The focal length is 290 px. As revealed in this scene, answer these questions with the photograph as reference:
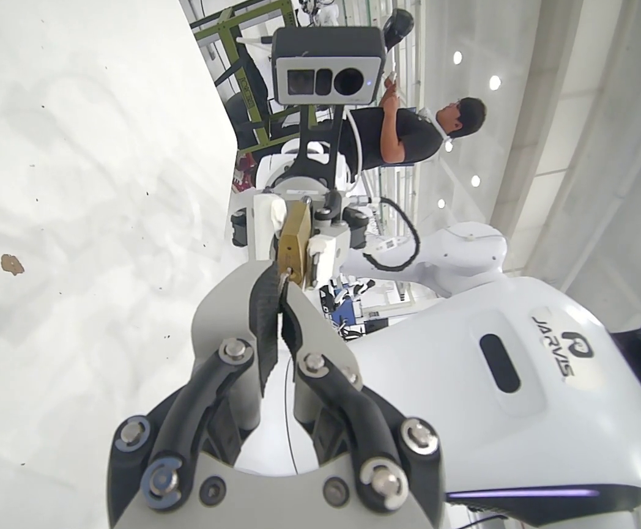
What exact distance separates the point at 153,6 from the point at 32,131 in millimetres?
342

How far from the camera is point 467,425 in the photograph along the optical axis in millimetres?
319

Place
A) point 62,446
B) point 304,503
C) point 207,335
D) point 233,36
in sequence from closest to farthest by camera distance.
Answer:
1. point 304,503
2. point 207,335
3. point 62,446
4. point 233,36

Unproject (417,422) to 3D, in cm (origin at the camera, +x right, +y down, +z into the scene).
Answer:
(2.5, 4.1, 7.6)

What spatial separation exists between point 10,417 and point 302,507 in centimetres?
18.7

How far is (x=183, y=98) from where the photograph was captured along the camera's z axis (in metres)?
0.434

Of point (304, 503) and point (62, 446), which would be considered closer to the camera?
point (304, 503)

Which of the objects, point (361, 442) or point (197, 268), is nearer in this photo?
point (361, 442)

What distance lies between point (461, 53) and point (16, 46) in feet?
18.319

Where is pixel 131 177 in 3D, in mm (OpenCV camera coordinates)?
(-192, -90, 281)

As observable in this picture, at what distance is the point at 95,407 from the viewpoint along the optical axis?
0.183m

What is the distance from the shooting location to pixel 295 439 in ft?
1.198

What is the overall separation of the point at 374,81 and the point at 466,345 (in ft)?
1.033

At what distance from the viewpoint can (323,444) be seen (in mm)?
81

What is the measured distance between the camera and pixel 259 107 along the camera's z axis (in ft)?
5.587

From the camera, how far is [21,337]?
0.144 m

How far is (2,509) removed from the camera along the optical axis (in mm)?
107

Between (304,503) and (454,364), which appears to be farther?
(454,364)

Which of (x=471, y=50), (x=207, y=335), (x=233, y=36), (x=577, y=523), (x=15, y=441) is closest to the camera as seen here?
(x=207, y=335)

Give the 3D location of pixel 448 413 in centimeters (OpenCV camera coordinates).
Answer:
(14.6, 16.9, 33.5)

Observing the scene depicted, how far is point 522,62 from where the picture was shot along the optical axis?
3616 millimetres

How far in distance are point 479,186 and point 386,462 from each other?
5.616 metres

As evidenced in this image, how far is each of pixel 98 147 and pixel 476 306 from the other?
0.462m
